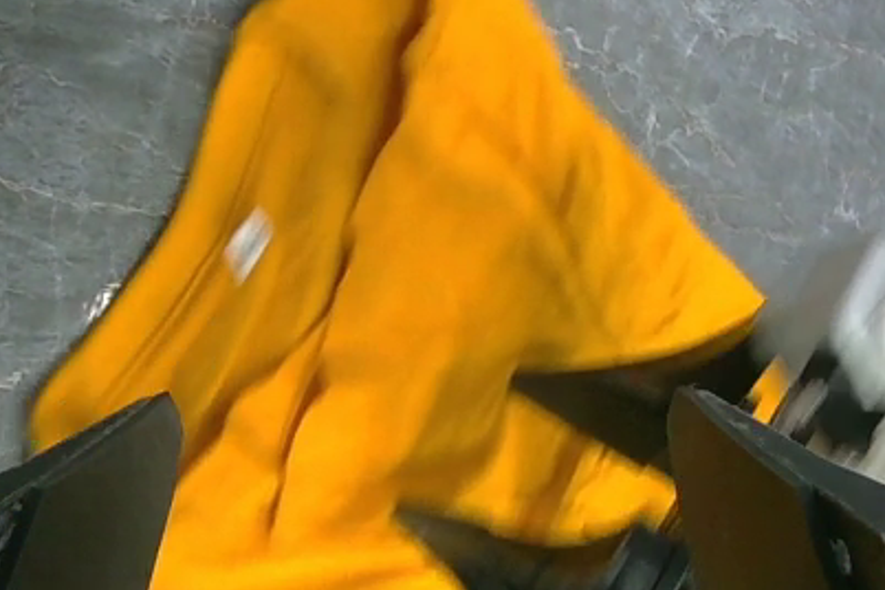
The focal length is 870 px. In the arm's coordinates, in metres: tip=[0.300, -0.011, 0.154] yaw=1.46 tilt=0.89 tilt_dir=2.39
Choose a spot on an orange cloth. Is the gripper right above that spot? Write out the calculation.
Orange cloth: at (470, 232)
Spot straight below the gripper: (151, 288)
Gap right in the picture ≈ 0.119 m
Gap up in the picture ≈ 0.008 m
Picture right, in the arm's axes = (cos(yaw), sin(yaw)) = (cos(1.46), sin(1.46)) = (0.111, 0.994)
Picture up, in the arm's axes = (-sin(yaw), cos(yaw)) = (-0.994, 0.111)
Move = gap right × picture right + gap up × picture up = 0.119 × (0.111, 0.994) + 0.008 × (-0.994, 0.111) = (0.005, 0.119) m
Goal = tip + move = (0.300, -0.011) + (0.005, 0.119) = (0.305, 0.108) m
Length of the move = √(0.005² + 0.119²) = 0.119 m
Lined up (within 0.02 m)? 0.119 ≥ 0.02, so no
